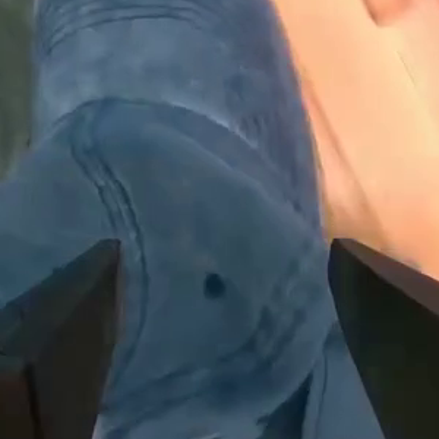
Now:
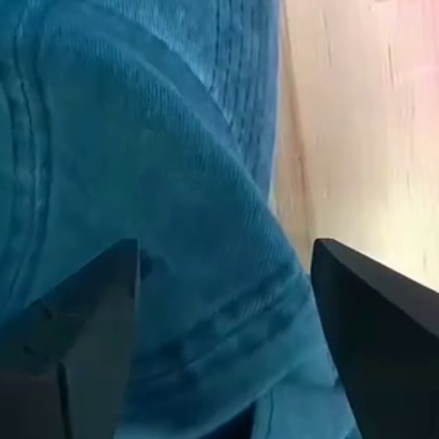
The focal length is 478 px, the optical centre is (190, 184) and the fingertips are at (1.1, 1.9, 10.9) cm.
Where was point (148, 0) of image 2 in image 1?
[167, 83]
